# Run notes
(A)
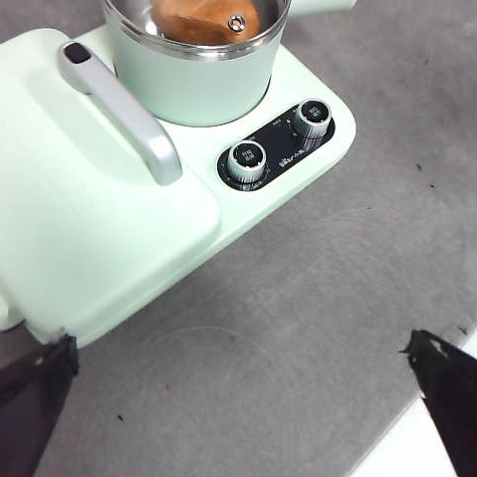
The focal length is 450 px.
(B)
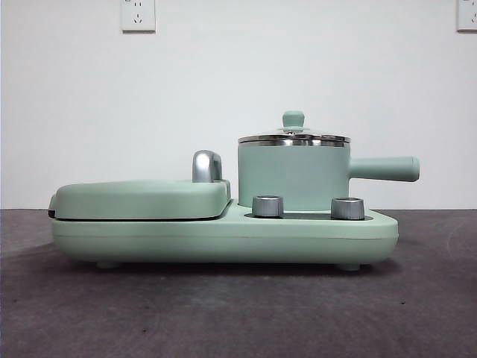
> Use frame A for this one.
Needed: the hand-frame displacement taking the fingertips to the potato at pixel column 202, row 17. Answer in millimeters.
left: 35, then up: 110, then forward: 306
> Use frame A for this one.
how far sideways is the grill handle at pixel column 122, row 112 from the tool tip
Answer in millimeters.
left: 91
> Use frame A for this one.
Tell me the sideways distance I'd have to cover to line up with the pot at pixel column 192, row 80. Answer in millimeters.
left: 43
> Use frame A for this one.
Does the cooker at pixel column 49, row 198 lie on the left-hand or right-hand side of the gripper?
left
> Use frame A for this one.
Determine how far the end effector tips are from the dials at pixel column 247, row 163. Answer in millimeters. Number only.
288
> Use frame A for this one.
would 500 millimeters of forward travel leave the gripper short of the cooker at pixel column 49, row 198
nope
